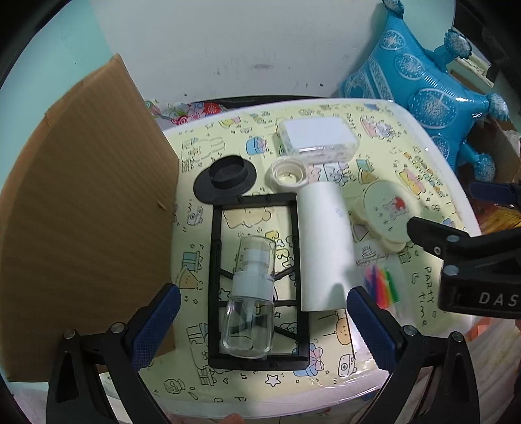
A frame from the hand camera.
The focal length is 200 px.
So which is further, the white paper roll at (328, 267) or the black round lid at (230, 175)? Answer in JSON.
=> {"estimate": "black round lid"}
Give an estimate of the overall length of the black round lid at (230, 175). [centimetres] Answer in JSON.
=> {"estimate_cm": 7.5}
